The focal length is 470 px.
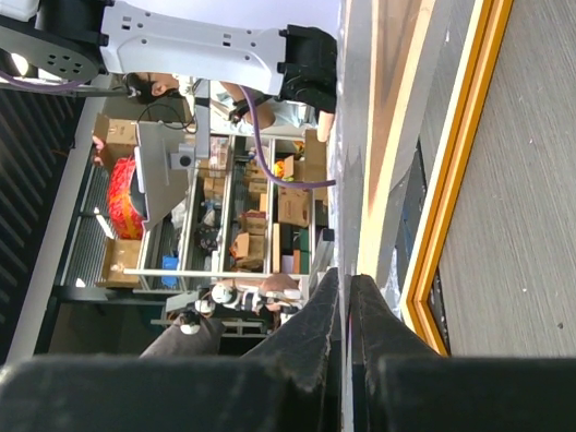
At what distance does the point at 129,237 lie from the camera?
13.103 feet

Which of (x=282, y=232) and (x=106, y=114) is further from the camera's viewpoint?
(x=106, y=114)

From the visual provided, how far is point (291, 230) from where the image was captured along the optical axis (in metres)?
3.970

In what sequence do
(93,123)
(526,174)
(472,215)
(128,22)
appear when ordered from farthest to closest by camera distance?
1. (93,123)
2. (128,22)
3. (472,215)
4. (526,174)

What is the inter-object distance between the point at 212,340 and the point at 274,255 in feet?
8.663

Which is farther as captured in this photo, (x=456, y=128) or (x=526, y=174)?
(x=456, y=128)

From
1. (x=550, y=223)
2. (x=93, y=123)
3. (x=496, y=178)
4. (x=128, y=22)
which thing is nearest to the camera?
(x=550, y=223)

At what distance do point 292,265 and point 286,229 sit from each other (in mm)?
305

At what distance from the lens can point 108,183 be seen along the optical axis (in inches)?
168.18

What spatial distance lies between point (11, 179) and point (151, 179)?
3.400 metres

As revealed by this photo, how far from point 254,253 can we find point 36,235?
170.7 cm

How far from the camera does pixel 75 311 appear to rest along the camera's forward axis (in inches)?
164.65

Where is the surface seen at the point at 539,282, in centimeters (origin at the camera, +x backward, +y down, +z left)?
(-26.4, 4.0, -15.1)

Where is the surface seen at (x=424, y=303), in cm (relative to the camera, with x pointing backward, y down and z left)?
(-44.6, 8.6, -13.4)

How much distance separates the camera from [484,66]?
340mm

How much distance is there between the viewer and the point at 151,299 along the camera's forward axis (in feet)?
12.967

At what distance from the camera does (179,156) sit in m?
1.075

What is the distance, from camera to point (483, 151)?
349 mm

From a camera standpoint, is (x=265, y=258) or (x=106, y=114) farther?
(x=106, y=114)

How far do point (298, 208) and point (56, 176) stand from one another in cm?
201.7

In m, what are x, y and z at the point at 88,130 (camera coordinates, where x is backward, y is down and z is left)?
(-4.335, -0.728, 1.674)

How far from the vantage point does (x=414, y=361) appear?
33 millimetres

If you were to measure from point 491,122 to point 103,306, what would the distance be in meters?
4.317
